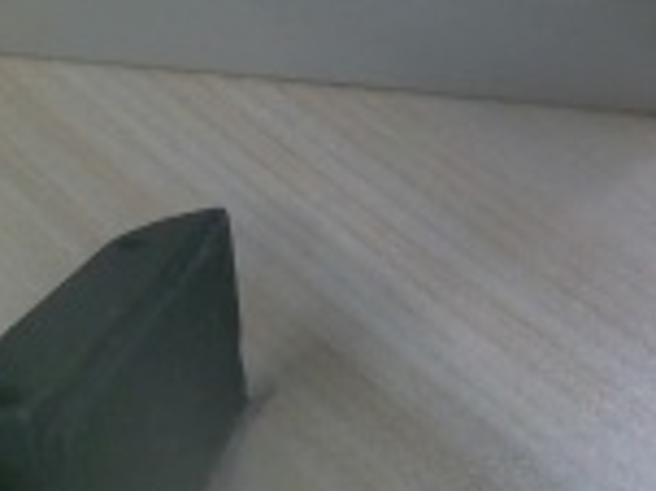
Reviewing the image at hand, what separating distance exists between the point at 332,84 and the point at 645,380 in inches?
2.28

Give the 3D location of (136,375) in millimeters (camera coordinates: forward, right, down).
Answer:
(75, -14, 10)

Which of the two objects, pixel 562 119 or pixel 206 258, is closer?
pixel 206 258

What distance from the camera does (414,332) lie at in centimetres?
11.3

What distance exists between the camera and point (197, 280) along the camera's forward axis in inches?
3.35

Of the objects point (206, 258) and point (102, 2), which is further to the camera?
point (102, 2)

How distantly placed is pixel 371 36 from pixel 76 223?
0.044 meters

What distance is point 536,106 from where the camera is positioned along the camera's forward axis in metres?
0.124

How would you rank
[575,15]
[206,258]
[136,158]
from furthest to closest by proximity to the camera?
[136,158]
[575,15]
[206,258]

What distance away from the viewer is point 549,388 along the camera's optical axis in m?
0.106

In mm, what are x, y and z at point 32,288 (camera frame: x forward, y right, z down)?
(125, -35, 5)

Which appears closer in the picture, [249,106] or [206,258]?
[206,258]

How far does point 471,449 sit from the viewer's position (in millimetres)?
105

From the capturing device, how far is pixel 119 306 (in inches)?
3.01

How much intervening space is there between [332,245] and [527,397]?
0.102 ft

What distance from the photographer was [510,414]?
106 millimetres

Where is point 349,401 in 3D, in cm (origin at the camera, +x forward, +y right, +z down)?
(11.1, 0.3, 1.8)

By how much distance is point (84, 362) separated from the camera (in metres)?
0.070

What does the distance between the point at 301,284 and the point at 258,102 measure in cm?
2.8

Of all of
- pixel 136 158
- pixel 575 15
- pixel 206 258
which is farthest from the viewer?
pixel 136 158

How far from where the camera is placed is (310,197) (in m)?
0.124

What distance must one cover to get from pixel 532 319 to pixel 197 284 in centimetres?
4.4
